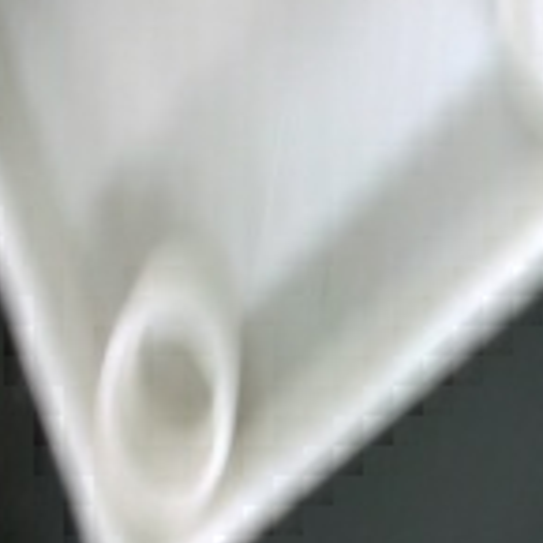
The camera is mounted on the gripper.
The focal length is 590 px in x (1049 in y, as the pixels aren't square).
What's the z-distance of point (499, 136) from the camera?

165 millimetres.

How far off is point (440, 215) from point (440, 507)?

53 millimetres.

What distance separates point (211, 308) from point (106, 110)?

44 millimetres.

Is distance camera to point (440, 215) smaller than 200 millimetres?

Yes.

